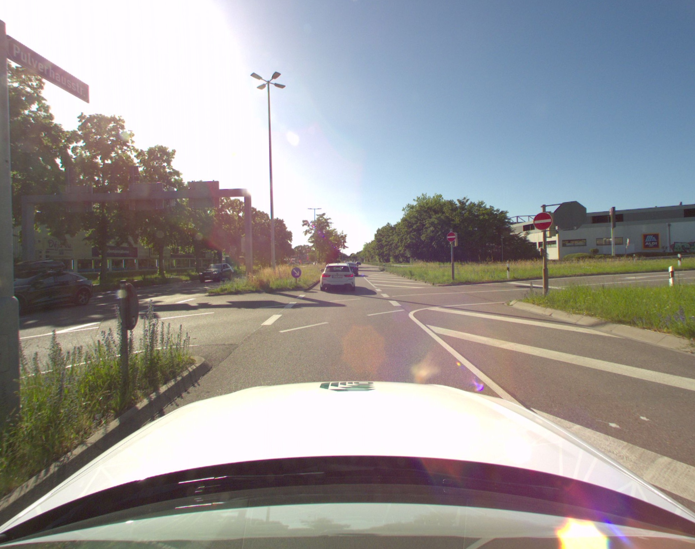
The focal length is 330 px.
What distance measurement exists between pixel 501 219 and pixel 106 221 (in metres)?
55.1

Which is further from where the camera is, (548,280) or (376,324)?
(548,280)

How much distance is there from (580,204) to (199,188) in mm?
19075

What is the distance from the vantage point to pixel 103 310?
1196 centimetres

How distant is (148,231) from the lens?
33.7 m

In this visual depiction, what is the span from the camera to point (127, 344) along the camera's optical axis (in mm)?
3865

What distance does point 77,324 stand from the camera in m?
8.97

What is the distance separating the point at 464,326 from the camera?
756cm

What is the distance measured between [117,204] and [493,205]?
55.7m

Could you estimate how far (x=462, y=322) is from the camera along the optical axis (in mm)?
8042

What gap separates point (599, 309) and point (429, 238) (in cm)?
5425

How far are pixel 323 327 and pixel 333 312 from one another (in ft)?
6.73

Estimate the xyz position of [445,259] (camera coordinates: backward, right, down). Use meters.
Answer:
(-63.95, 19.01, -2.96)

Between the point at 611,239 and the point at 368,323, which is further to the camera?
the point at 611,239

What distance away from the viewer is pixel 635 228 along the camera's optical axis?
2043 inches

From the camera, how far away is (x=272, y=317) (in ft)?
29.3

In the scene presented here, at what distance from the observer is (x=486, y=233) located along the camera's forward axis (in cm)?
5497

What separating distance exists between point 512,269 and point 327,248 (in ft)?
145

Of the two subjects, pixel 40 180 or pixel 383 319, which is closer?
pixel 383 319

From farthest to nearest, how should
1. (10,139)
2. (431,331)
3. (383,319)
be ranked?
(383,319) > (431,331) > (10,139)

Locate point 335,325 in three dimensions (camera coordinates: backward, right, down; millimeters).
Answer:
(-7728, -305, 1178)

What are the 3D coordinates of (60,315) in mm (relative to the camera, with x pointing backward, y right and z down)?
(-11269, -9977, 1384)

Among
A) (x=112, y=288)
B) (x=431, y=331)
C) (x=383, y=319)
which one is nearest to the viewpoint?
(x=431, y=331)
